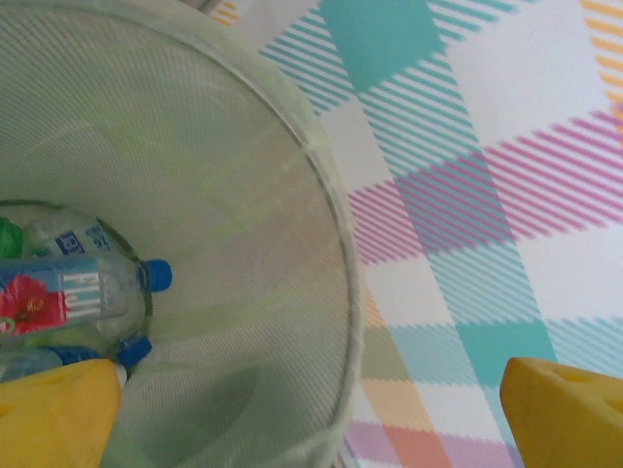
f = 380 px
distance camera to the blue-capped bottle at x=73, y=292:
281 mm
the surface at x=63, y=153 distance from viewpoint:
281 mm
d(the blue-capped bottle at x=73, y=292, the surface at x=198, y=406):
127 mm
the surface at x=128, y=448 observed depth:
280 mm
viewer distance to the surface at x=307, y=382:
248 mm
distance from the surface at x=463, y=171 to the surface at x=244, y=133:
201 mm
